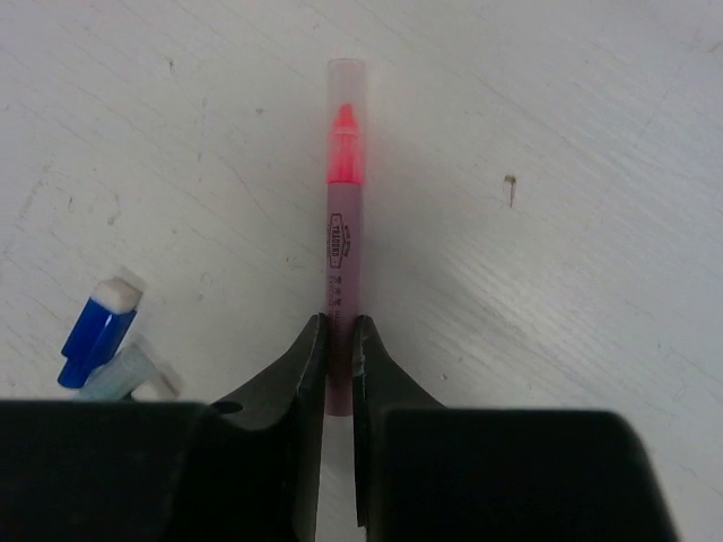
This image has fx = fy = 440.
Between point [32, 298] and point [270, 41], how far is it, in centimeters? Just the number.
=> 12.9
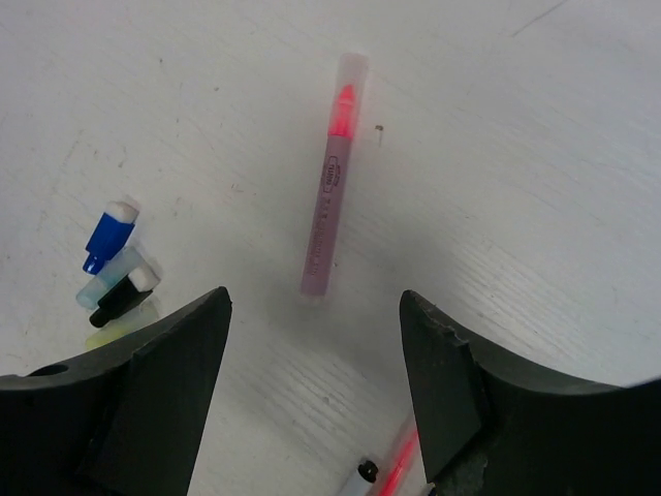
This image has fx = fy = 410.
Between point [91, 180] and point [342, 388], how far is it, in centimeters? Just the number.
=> 17.7
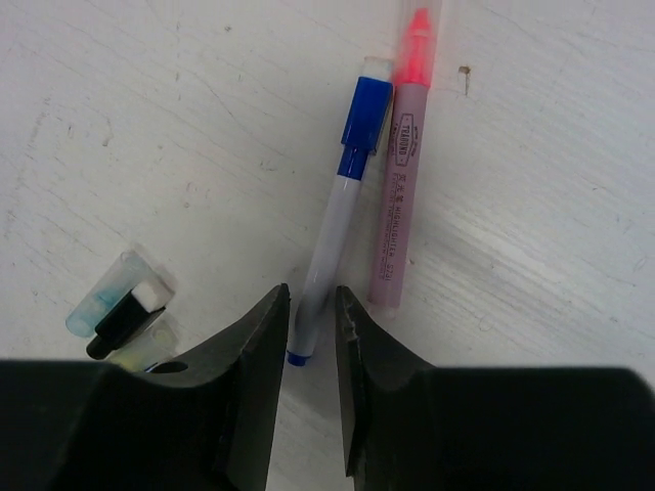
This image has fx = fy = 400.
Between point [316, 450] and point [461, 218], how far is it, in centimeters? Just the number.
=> 10.5
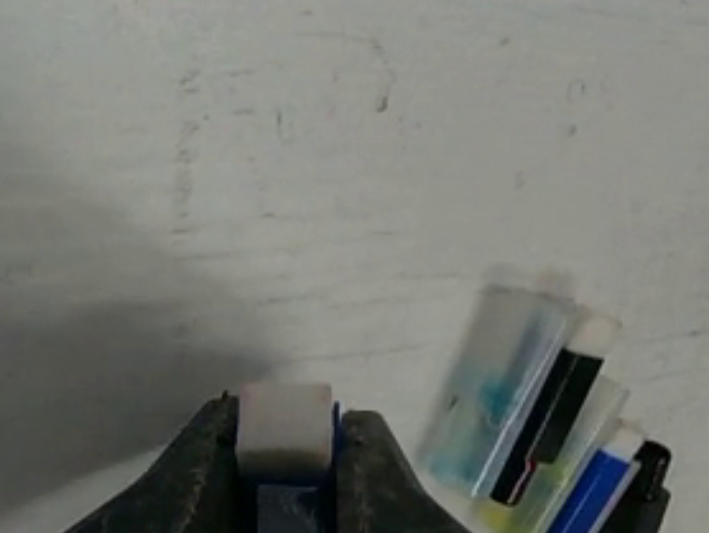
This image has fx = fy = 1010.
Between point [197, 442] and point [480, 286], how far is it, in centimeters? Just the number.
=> 7.2
